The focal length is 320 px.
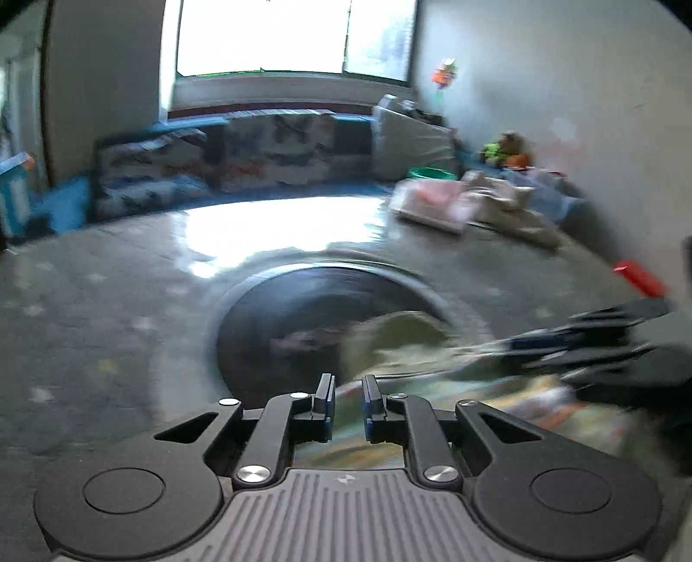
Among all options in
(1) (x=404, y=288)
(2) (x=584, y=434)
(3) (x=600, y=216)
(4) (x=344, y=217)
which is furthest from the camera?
(3) (x=600, y=216)

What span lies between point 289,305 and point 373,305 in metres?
0.09

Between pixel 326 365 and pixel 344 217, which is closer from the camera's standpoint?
pixel 326 365

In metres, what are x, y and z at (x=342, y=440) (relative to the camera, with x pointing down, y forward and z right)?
(0.082, 0.183, -0.003)

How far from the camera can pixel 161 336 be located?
0.26 meters

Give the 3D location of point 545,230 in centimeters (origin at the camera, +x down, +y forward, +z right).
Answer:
(-14.5, 52.6, 38.2)

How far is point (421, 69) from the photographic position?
221.0 centimetres

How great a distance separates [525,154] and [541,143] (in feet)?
0.46

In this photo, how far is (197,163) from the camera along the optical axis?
1.43 m

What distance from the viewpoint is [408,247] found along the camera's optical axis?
43.5cm

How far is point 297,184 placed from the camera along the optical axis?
1647 mm

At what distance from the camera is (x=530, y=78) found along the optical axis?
54.30 inches

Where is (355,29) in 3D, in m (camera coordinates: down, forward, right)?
(-2.323, 1.966, 0.063)

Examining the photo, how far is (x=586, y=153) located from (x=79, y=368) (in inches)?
80.75

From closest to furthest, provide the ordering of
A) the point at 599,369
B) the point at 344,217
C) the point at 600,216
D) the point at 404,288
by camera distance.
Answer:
the point at 599,369, the point at 404,288, the point at 344,217, the point at 600,216

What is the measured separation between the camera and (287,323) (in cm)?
29.4

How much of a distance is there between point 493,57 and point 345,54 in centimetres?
122.1

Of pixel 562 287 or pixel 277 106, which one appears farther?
pixel 277 106

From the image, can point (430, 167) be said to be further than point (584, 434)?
Yes

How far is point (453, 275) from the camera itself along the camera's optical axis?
39.0cm

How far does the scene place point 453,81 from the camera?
1.96m

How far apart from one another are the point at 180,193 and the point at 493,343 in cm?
151.3

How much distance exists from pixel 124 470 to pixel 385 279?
0.34 m
